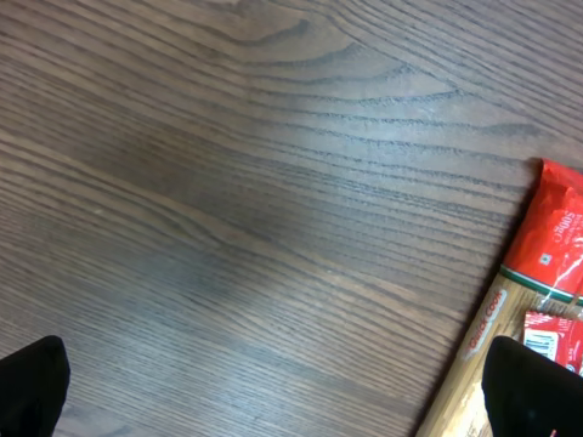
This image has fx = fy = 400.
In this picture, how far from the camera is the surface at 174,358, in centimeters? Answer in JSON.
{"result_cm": 26}

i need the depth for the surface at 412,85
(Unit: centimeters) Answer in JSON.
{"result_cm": 23}

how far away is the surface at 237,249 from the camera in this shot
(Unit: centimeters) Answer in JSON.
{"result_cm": 24}

